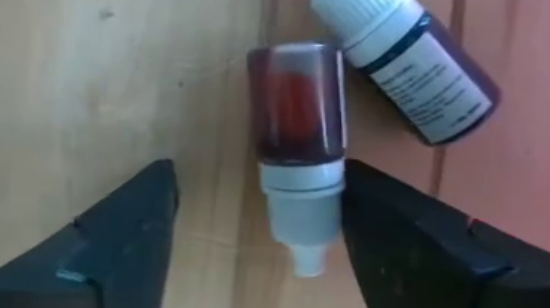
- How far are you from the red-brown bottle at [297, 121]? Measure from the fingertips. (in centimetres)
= 2.4
